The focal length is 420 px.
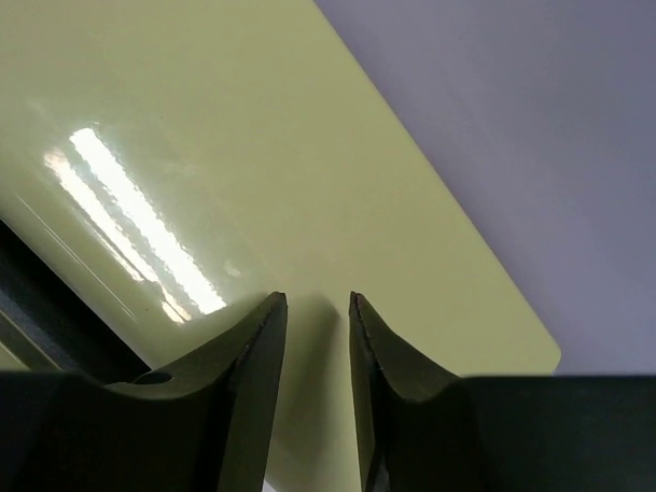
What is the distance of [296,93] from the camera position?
165 mm

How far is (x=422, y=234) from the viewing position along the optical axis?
183 mm

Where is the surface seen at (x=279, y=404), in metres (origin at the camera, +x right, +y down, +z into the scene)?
(-0.017, 0.055, 0.145)

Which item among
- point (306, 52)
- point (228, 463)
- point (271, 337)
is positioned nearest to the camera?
point (228, 463)

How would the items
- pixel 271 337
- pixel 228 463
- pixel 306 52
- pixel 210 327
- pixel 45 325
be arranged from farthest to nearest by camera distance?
1. pixel 45 325
2. pixel 306 52
3. pixel 210 327
4. pixel 271 337
5. pixel 228 463

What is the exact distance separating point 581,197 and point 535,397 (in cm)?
38.5

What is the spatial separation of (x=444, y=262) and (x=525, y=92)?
0.736 ft

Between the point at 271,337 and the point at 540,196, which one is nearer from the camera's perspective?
the point at 271,337

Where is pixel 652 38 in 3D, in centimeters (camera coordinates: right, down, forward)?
(20.3, -13.0, 26.1)

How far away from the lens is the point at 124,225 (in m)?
0.132

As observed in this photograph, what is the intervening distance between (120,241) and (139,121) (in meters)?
0.040

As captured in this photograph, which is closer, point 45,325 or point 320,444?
point 320,444

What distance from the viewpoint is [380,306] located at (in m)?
0.168

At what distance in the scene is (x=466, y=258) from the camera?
193mm

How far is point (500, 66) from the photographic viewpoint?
33.7 cm

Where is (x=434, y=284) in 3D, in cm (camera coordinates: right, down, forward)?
(4.6, 1.7, 18.2)

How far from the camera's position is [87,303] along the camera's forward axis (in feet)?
0.438

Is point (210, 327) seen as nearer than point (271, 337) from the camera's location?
No

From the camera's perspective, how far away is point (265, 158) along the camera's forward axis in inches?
6.10

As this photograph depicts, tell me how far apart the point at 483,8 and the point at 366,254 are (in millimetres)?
259

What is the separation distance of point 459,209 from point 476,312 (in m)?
0.048

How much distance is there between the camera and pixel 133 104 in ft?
0.450

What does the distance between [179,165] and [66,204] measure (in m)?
0.035
